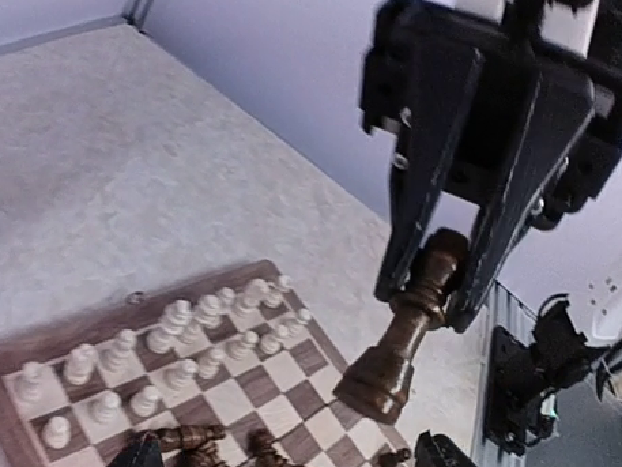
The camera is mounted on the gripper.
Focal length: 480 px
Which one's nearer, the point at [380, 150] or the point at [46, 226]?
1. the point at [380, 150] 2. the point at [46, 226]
2
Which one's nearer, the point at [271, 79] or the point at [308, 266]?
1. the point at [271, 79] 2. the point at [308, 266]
2
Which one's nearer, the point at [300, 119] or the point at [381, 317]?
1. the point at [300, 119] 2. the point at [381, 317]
2
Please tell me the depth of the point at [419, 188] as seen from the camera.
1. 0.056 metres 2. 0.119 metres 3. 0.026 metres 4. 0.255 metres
2
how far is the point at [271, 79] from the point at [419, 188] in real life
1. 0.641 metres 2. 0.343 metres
1
